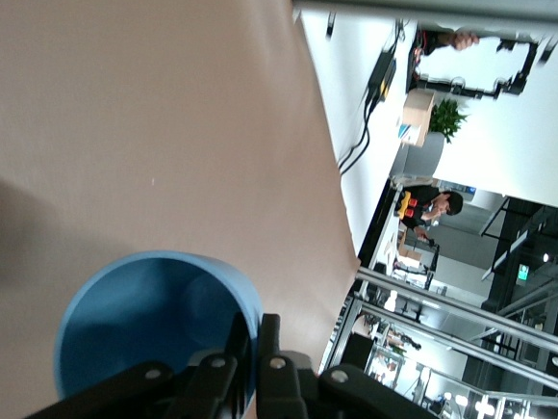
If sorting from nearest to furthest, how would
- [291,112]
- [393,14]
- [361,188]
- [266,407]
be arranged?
[266,407] < [393,14] < [291,112] < [361,188]

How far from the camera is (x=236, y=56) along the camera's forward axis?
14.87 inches

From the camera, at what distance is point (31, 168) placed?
225 millimetres

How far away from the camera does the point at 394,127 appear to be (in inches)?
53.44

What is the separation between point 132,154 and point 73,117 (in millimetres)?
59

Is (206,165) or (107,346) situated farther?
(206,165)

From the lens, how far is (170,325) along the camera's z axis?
19.9 centimetres

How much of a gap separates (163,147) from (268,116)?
18.8 centimetres

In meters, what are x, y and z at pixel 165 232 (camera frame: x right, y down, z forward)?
(-0.109, 0.022, 0.360)

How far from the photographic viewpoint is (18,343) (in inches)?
9.93

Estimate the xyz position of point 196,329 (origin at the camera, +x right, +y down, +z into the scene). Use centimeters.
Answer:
(-4.7, 6.9, 21.3)

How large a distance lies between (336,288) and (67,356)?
1.148 m

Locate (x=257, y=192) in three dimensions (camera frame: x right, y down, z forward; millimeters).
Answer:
(-30, -24, 512)

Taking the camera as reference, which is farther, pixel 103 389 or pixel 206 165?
pixel 206 165

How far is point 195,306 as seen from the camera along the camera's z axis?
21.5 centimetres

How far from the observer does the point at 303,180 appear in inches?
25.97

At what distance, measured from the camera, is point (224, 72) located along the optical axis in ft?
1.212

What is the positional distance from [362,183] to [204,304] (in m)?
0.984

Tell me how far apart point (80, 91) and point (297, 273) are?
2.009ft

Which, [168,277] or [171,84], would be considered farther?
[171,84]

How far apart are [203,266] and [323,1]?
1.216ft

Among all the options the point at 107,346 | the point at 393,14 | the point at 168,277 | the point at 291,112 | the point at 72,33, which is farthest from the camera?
the point at 291,112

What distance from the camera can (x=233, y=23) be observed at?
0.358 metres
